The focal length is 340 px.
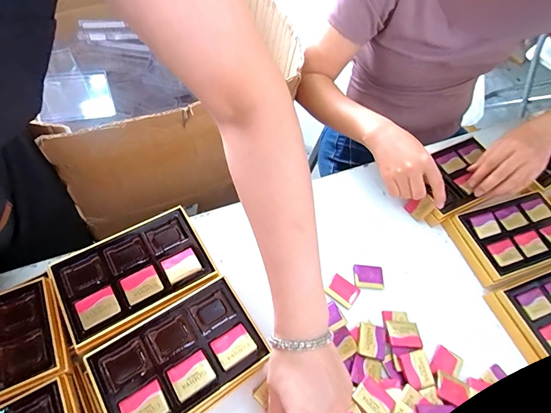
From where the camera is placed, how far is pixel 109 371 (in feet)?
1.064

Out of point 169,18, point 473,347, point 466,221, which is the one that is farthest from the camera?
point 466,221

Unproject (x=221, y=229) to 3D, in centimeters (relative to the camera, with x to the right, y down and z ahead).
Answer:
(-8.0, 3.4, 49.5)

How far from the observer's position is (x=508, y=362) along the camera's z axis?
0.455 meters

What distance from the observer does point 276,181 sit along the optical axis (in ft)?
0.925

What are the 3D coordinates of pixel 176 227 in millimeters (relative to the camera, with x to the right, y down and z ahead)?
(-124, 26, 415)

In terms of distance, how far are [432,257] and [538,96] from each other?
147.5cm

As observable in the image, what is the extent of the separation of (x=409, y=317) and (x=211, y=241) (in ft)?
0.936

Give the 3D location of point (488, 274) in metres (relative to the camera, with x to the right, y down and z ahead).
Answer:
(0.289, 0.093, 0.491)

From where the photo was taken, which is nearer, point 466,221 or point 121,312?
point 121,312

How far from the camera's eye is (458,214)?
0.523 m

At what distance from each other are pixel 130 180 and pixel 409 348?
46.1 cm

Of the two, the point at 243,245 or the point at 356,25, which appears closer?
the point at 243,245

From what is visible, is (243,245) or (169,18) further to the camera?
(243,245)

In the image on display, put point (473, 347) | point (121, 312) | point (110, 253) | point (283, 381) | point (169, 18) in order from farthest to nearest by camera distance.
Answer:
point (473, 347) > point (110, 253) > point (121, 312) > point (283, 381) > point (169, 18)

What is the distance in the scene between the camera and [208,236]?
1.600 ft

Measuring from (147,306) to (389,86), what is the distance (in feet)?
1.972

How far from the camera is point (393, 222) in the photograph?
54.6 centimetres

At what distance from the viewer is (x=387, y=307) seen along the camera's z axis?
0.465 meters

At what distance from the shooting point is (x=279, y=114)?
0.272 metres

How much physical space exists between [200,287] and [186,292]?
1.6cm

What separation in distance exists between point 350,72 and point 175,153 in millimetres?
446

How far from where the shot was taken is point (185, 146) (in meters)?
0.529
